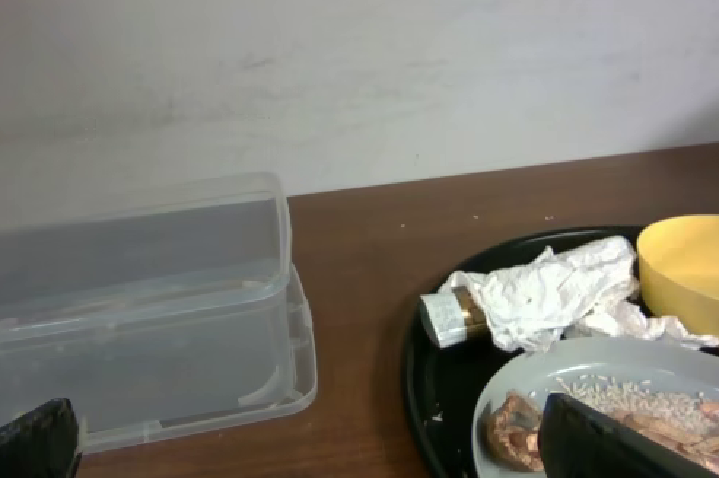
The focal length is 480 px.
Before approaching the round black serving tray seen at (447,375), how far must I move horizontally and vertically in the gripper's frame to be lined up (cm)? right 9.2 centimeters, down 14.4 centimeters
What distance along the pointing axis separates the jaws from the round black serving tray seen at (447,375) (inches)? 7.2 inches
